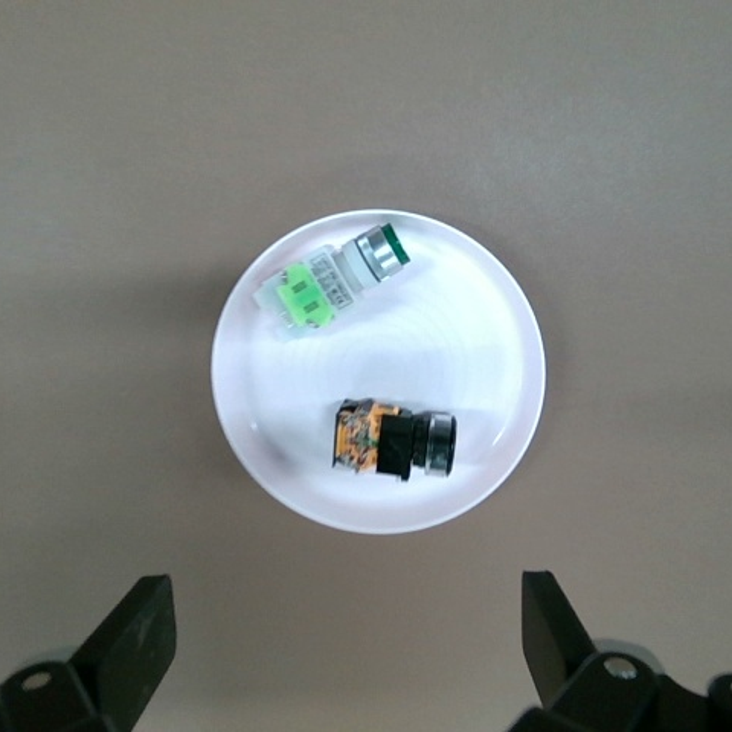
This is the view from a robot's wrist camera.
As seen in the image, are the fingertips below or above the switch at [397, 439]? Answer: below
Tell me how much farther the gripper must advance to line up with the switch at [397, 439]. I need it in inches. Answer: 6.4
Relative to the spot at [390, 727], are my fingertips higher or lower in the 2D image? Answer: higher
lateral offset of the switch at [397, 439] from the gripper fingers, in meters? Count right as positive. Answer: +0.018
